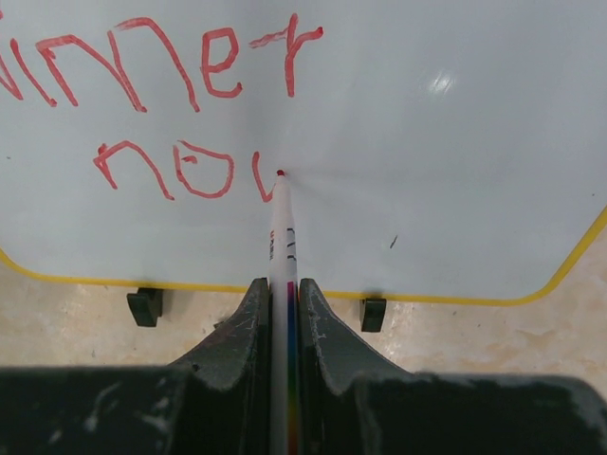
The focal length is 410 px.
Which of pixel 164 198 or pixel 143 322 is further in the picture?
pixel 143 322

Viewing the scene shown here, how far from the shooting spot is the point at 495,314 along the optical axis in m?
0.287

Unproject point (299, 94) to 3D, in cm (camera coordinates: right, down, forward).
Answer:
(-0.2, -5.3, 16.4)

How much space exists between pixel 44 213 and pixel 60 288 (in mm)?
93

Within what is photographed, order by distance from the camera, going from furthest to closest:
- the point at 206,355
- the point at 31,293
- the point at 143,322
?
the point at 31,293
the point at 143,322
the point at 206,355

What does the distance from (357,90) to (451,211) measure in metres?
0.084

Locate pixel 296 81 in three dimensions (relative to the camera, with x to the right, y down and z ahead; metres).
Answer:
(-0.003, -0.057, 0.160)

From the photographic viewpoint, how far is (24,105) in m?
0.175

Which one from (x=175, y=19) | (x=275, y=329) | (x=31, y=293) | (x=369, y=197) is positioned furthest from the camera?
(x=31, y=293)

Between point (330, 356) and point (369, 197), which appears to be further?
point (369, 197)

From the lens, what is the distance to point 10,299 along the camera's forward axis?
0.295 metres

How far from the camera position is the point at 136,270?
25.8cm

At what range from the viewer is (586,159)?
7.06 inches

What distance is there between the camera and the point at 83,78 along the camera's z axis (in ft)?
0.539

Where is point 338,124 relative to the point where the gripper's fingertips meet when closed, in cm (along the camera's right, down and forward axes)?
(2.0, -6.5, 2.5)

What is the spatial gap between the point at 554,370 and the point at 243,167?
25.9cm

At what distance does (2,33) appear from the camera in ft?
0.501

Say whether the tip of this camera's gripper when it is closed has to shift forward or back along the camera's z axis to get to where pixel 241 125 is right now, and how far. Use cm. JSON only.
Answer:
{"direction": "forward", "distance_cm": 2.7}

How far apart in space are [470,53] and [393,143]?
0.046 meters

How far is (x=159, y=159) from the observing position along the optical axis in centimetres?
19.3

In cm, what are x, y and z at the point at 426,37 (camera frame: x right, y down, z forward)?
(4.3, -6.7, 14.5)

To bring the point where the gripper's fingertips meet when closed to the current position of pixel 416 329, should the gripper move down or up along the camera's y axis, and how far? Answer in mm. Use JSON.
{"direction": "down", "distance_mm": 50}

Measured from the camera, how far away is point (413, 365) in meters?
0.288

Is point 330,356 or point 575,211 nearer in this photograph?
point 330,356

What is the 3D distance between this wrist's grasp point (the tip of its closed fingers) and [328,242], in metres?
0.083

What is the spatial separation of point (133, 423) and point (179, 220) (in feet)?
0.654
